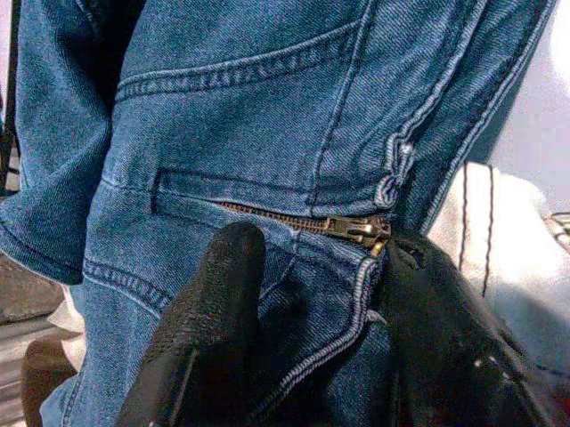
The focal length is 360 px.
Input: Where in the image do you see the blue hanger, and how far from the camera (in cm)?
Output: Not visible.
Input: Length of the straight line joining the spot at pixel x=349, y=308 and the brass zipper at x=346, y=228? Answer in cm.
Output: About 2.2 centimeters.
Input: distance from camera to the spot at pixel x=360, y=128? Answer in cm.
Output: About 10.2 centimeters.
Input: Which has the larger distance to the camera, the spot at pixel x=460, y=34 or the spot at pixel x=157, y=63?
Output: The spot at pixel x=157, y=63.
